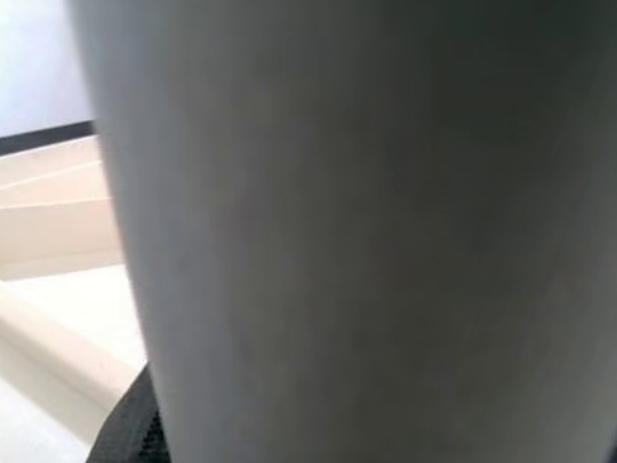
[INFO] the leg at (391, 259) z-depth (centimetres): 5.0
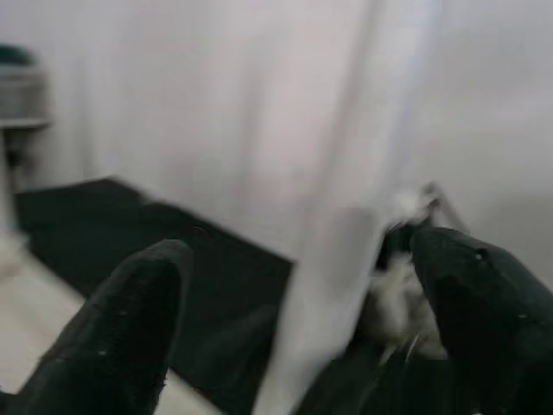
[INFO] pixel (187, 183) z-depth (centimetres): 71.6
